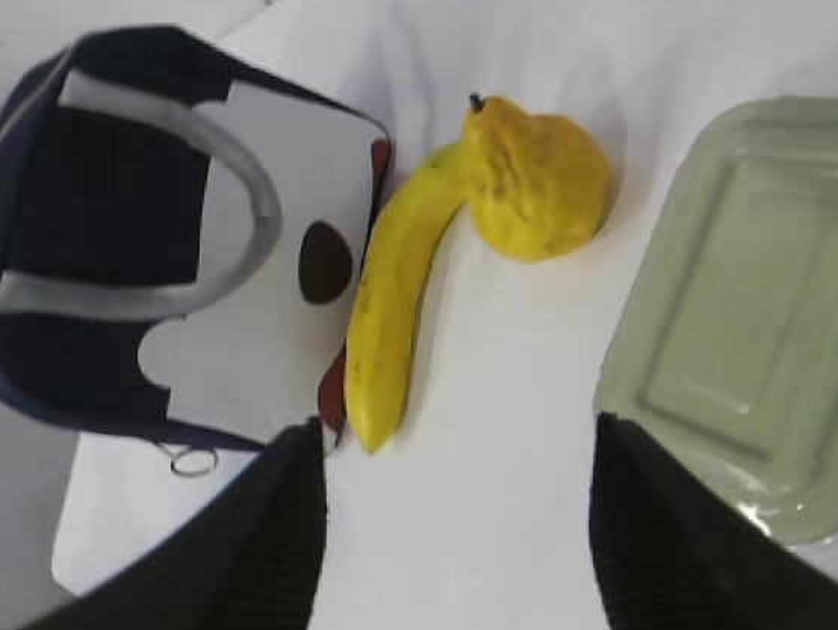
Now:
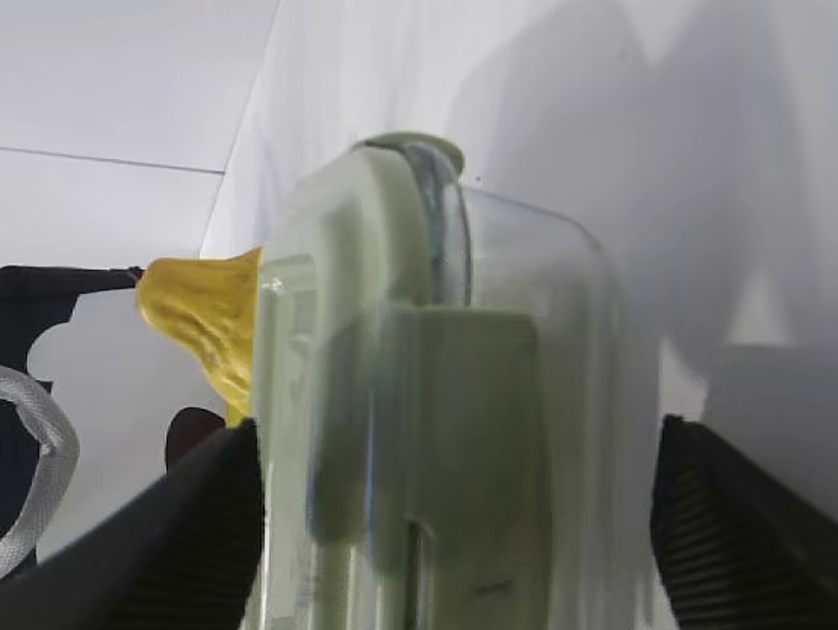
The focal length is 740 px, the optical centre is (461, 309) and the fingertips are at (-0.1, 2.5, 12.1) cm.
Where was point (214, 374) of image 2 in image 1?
[499, 203]
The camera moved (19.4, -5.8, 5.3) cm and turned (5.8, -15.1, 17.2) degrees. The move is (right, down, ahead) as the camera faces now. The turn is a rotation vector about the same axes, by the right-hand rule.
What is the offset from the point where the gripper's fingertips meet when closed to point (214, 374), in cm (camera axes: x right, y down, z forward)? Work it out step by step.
In image 1: (499, 203)
Lens distortion: small
Corrected for the turn = (499, 203) rotated by (-5.8, 15.1, -17.2) degrees = (674, 238)
Shift in x = 674 - 214 = 460 px
Pixels from centre = 674 - 461 = 213 px
Depth = (focal length * move right - pixels from centre * move ahead) / shift = (740 * 19.4 - 213 * 5.3) / 460 = (14356 - 1128.9) / 460 = 13227.1 / 460 = 28.8 cm
Right of the camera = (x - centre x) * depth / focal length = (214 - 461) * 28.8 / 740 = -9.6 cm
Down from the camera = (y - centre y) * depth / focal length = (374 - 309) * 28.8 / 740 = 2.5 cm
Offset = (right, down, depth) - fingertips = (-9.6, 2.5, 28.8) - (-0.1, 2.5, 12.1) = (-9.5, 0.0, 16.7) cm
Between the fingers? no
